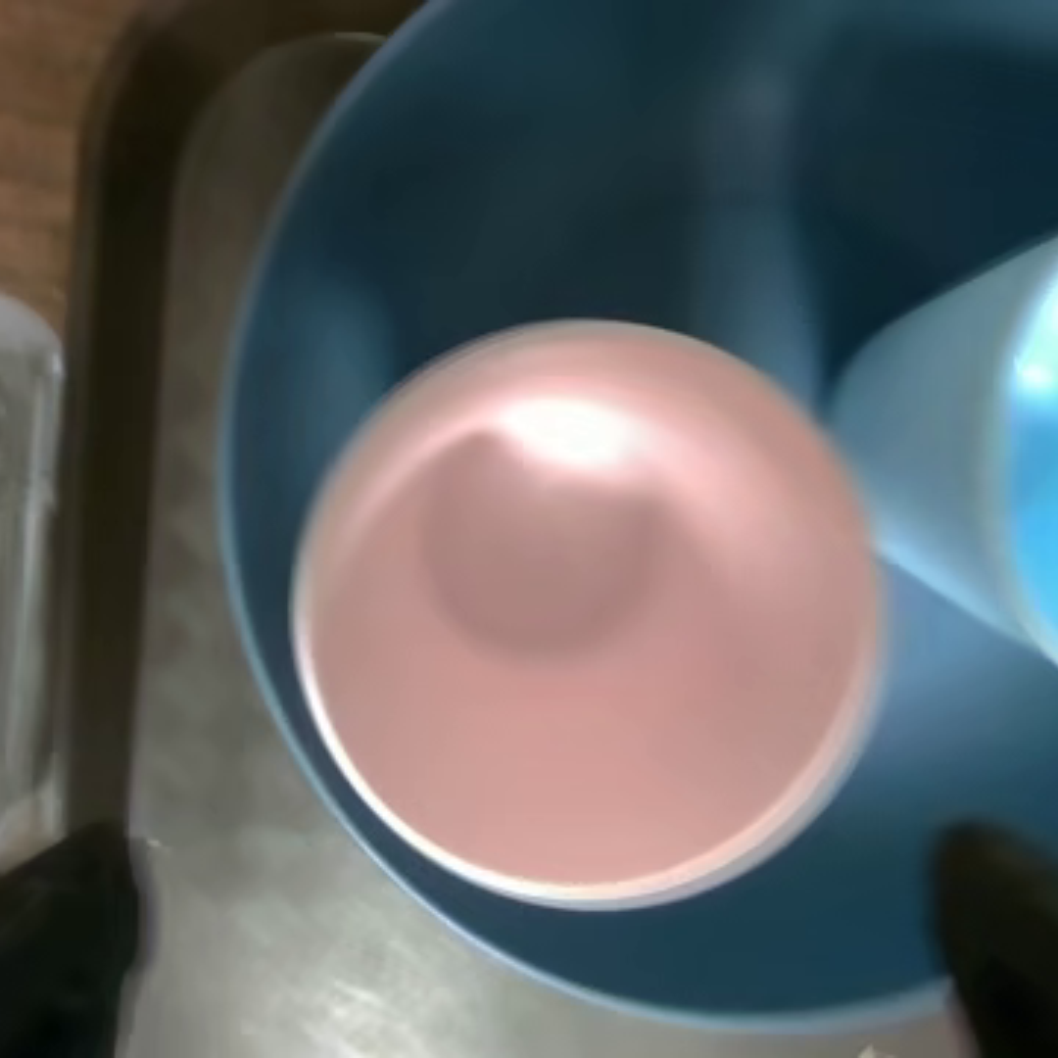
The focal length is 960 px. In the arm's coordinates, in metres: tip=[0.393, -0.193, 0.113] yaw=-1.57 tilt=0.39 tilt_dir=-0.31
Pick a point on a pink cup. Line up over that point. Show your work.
Pink cup: pixel (518, 674)
Spot straight below the gripper: (492, 758)
Gap right in the picture ≈ 0.004 m
Gap up in the picture ≈ 0.010 m
Picture right, in the arm's axes = (cos(yaw), sin(yaw)) = (cos(-1.57), sin(-1.57)) = (0.001, -1.000)
Picture up, in the arm's axes = (-sin(yaw), cos(yaw)) = (1.000, 0.001)
Move = gap right × picture right + gap up × picture up = 0.004 × (0.001, -1.000) + 0.010 × (1.000, 0.001) = (0.010, -0.004) m
New position = tip + move = (0.393, -0.193) + (0.010, -0.004) = (0.403, -0.197) m
Length of the move = √(0.010² + (-0.004)²) = 0.011 m
Lined up to begin with (within 0.02 m)? 0.011 < 0.02, so yes
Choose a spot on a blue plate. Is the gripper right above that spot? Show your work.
Blue plate: pixel (721, 171)
Spot straight below the gripper: (492, 758)
Gap right in the picture ≈ 0.054 m
Gap up in the picture ≈ 0.101 m
Picture right, in the arm's axes = (cos(yaw), sin(yaw)) = (cos(-1.57), sin(-1.57)) = (0.001, -1.000)
Picture up, in the arm's axes = (-sin(yaw), cos(yaw)) = (1.000, 0.001)
Move = gap right × picture right + gap up × picture up = 0.054 × (0.001, -1.000) + 0.101 × (1.000, 0.001) = (0.101, -0.054) m
New position = tip + move = (0.393, -0.193) + (0.101, -0.054) = (0.494, -0.247) m
Length of the move = √(0.101² + (-0.054)²) = 0.115 m
Lined up (within 0.02 m)? 0.115 ≥ 0.02, so no
